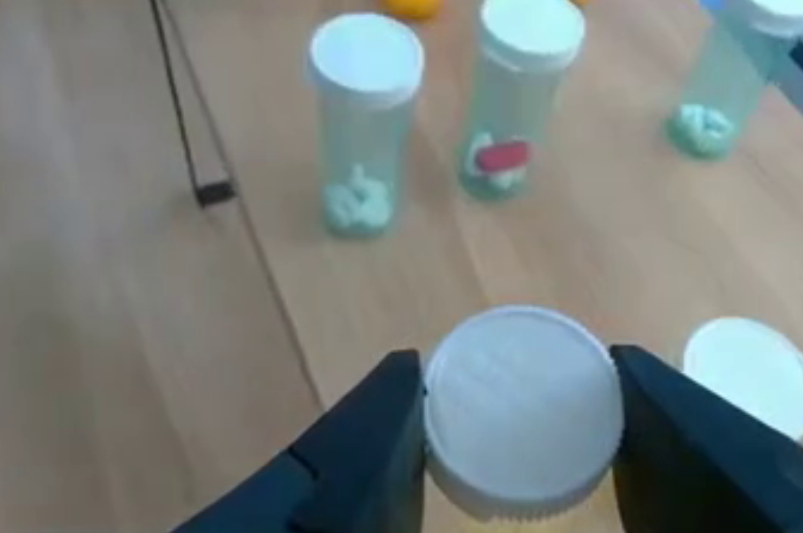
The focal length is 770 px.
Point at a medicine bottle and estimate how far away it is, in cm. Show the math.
Position in the image: (365, 124)
Edges: (320, 123), (411, 123)
Size in pixels = 411 - 320 = 91 px
Physical size ≈ 2.2 cm
Distance = focal length * physical size / size in pixels = 770 * 2.2 / 91 = 18.6 cm
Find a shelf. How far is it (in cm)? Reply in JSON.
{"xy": [270, 272], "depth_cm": 21.3}
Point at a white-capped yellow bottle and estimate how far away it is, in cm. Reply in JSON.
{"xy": [518, 424], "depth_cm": 9.3}
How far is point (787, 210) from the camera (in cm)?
25.1
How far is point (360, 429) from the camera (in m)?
0.08
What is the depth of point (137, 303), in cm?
36.1
